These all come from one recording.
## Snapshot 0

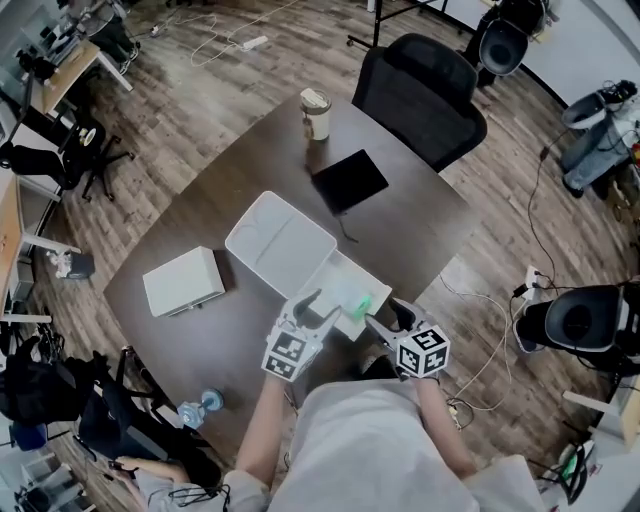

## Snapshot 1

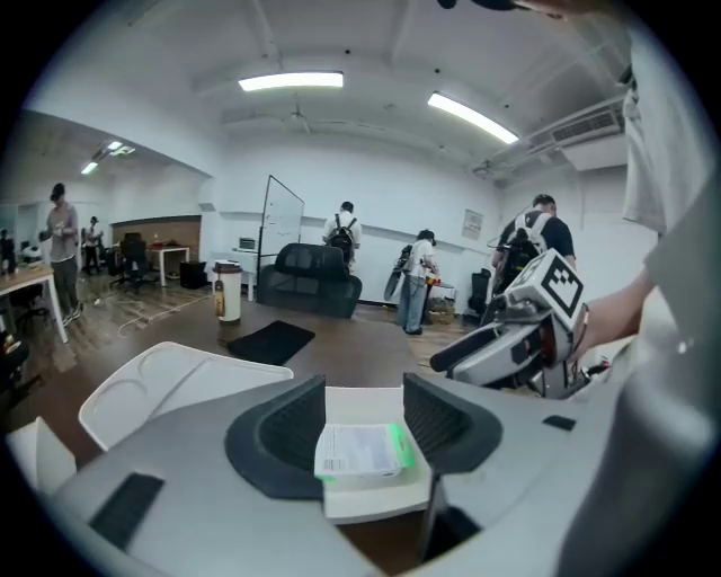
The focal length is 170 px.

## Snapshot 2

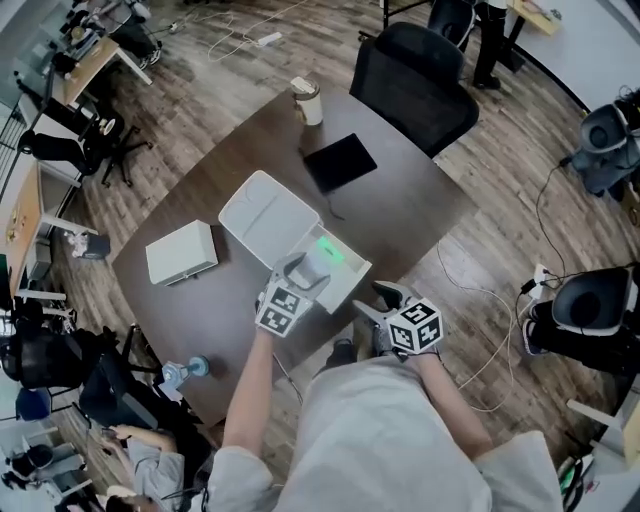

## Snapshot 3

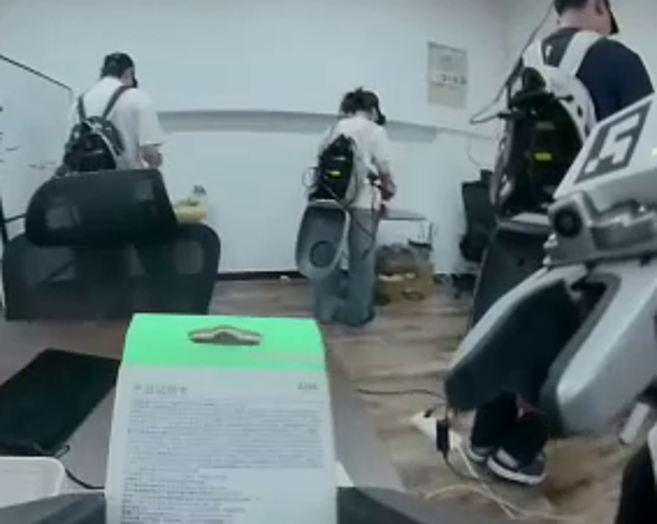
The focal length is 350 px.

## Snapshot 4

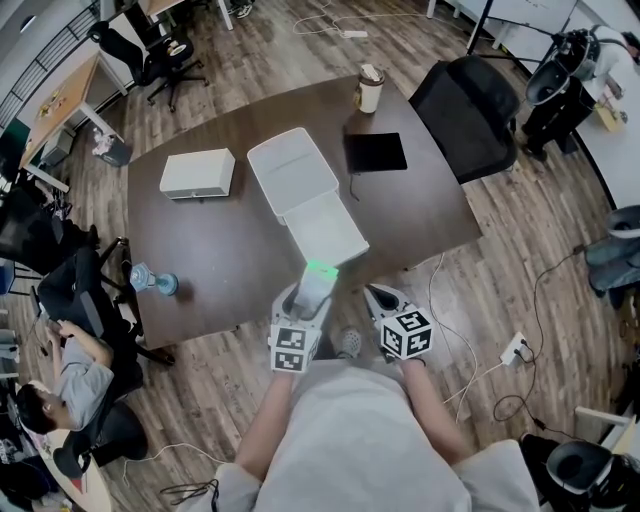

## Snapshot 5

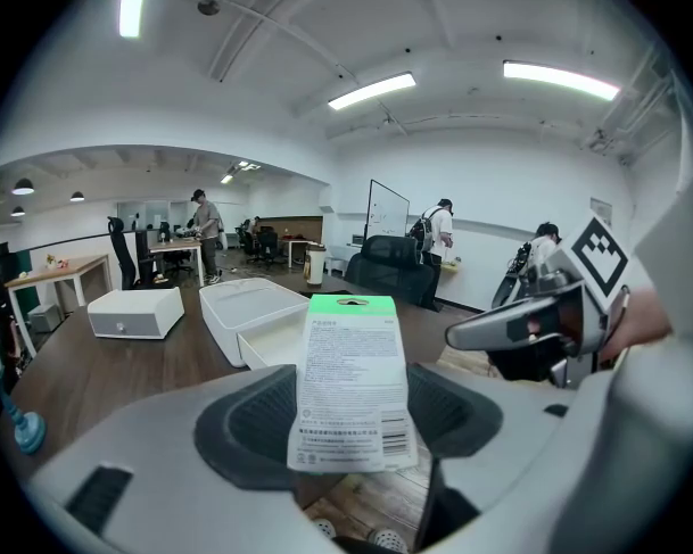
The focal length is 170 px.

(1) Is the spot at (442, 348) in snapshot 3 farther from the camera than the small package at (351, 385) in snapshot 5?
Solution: yes
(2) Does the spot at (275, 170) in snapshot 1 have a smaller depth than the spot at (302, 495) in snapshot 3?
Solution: no
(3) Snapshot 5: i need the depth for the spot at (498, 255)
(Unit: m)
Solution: 2.1 m
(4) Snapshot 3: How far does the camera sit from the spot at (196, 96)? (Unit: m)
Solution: 2.5 m
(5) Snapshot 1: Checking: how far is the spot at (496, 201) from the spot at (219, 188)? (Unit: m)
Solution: 5.6 m
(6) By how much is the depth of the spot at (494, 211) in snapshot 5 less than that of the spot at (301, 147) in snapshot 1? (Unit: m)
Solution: 0.5 m
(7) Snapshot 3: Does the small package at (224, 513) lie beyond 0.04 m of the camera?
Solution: yes
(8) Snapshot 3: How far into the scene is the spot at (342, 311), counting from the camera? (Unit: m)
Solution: 2.4 m
